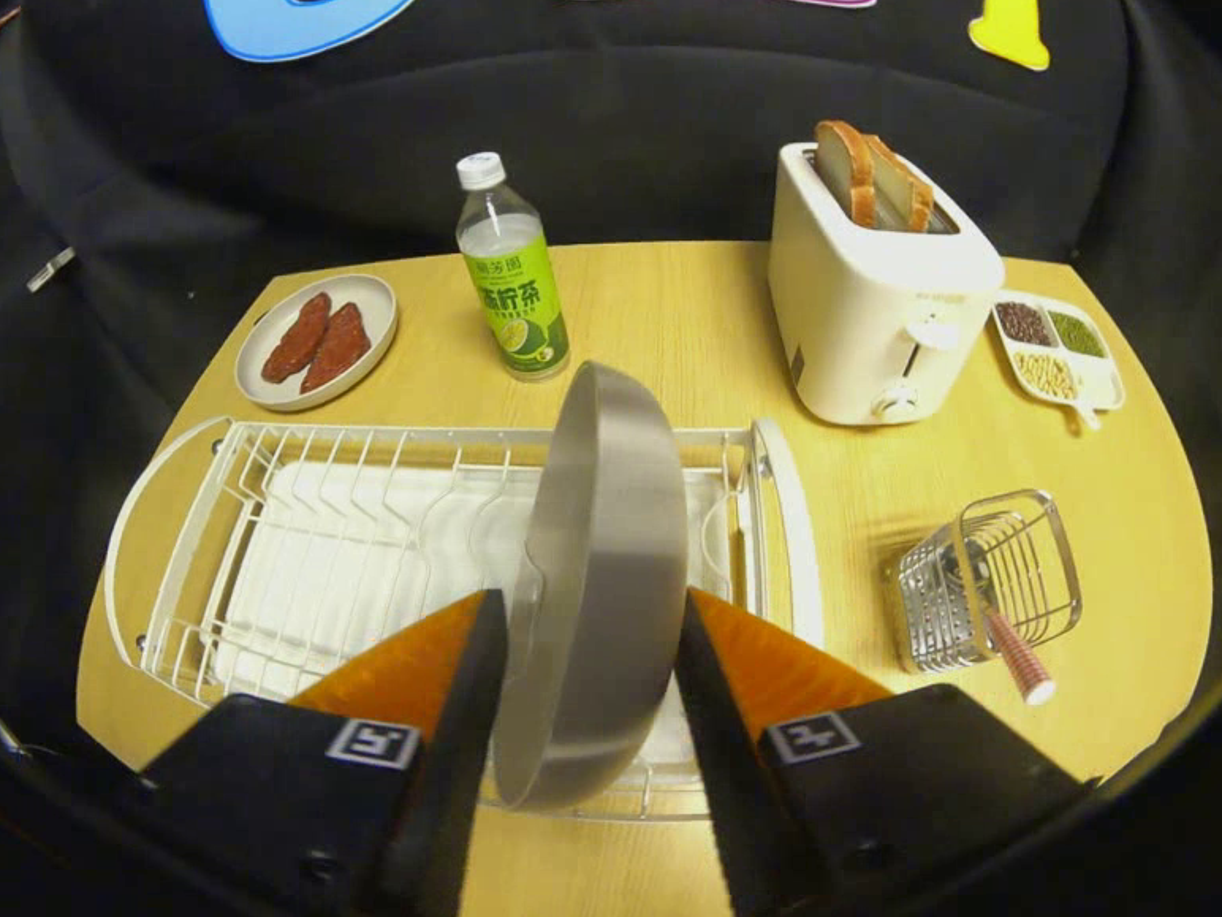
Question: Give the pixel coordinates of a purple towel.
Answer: There isn't a purple towel in this view.

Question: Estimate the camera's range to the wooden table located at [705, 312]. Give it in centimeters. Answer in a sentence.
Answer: The depth of the wooden table located at [705, 312] is 47.0 cm.

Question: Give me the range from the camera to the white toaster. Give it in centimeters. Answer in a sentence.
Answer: The range from the camera to the white toaster is 25.5 cm.

